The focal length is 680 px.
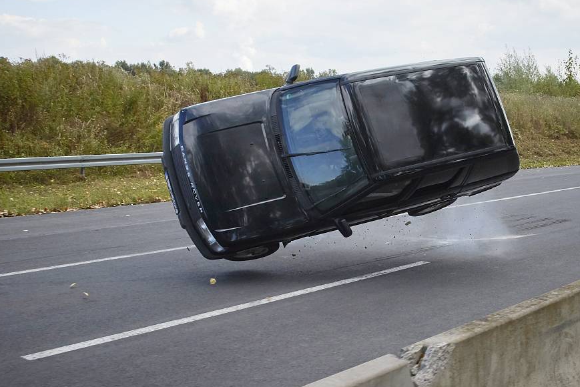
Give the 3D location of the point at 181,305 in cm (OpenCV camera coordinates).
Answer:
(-102, 105, 637)

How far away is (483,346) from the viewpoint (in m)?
3.29

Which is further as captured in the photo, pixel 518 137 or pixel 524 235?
pixel 518 137

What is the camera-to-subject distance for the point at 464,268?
7877mm

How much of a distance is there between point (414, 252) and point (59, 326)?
4.76 meters

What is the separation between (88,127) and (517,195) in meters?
12.9

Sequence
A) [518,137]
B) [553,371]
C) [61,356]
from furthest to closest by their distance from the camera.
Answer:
[518,137]
[61,356]
[553,371]

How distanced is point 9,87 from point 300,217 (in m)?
15.9

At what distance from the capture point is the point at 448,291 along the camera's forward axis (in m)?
6.78

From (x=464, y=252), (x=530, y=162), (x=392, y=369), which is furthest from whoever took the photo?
(x=530, y=162)

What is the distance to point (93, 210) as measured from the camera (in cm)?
1422

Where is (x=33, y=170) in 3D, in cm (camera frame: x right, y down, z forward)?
(-667, -60, 1782)

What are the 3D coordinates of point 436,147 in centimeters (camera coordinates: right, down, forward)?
(146, -46, 671)

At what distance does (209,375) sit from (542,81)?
5686 centimetres

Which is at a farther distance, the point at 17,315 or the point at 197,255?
the point at 197,255

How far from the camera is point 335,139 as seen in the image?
6703 mm

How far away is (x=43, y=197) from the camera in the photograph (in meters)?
15.6

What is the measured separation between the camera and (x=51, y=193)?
16172mm

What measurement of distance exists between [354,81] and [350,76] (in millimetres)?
71

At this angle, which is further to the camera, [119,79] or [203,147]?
[119,79]

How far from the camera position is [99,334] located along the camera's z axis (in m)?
5.44

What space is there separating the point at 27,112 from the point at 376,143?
1633 cm

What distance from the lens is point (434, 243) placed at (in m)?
9.48
